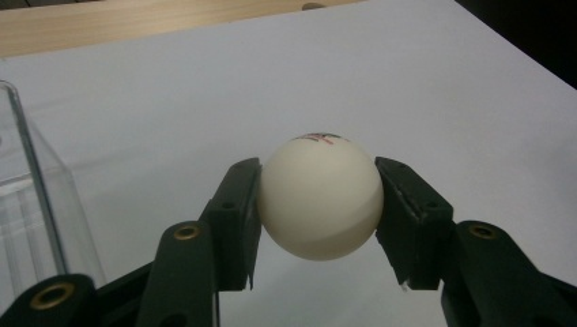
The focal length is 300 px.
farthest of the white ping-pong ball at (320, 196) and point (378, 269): Point (378, 269)
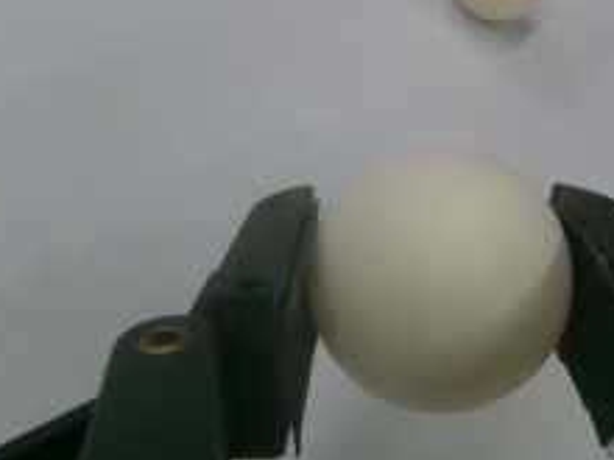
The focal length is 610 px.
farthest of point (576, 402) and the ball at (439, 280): Point (576, 402)
